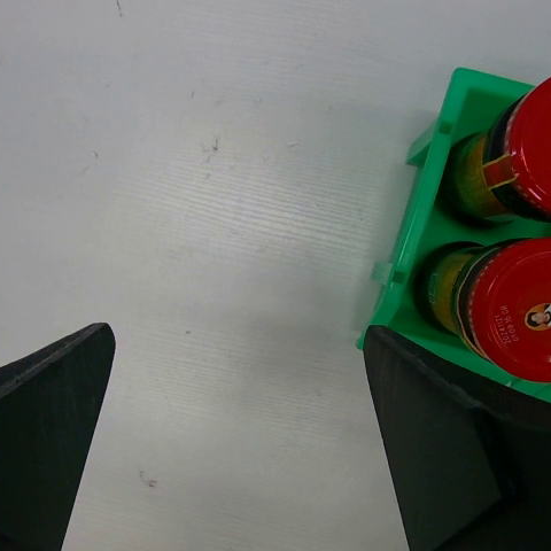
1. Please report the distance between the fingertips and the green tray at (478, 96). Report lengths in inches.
8.3
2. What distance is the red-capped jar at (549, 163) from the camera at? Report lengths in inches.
7.6
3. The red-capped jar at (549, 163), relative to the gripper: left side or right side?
right
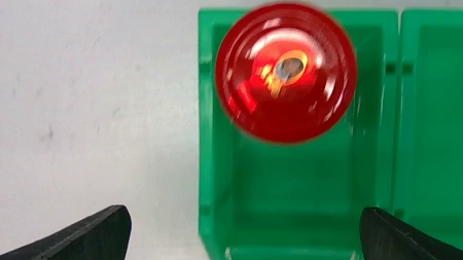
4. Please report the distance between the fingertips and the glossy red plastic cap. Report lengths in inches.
2.9
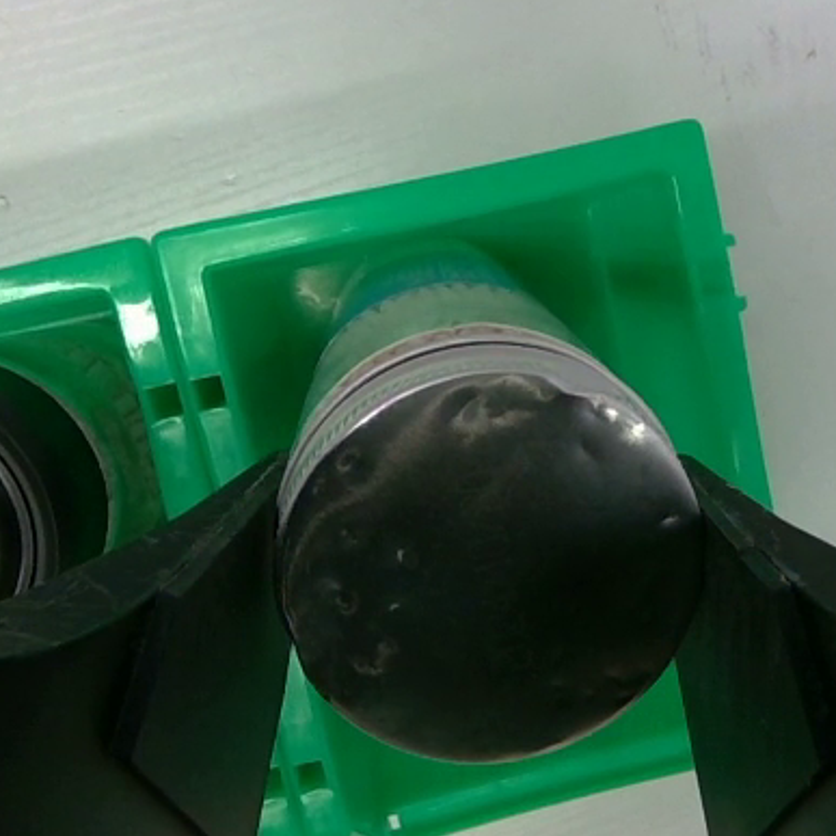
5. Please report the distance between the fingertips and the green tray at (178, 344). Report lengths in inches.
2.9
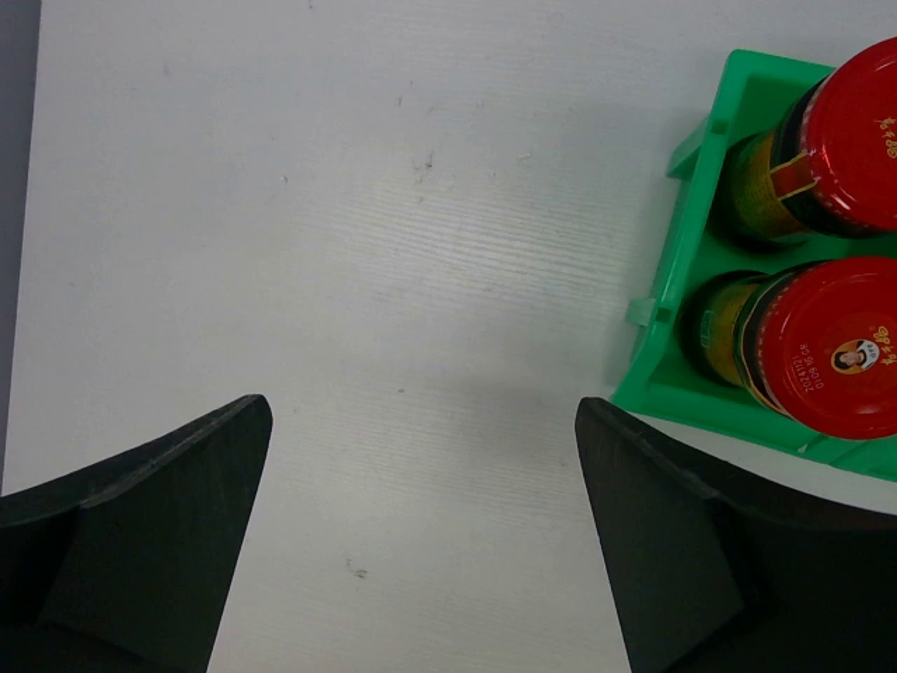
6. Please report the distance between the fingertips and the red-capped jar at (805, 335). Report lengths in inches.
5.6
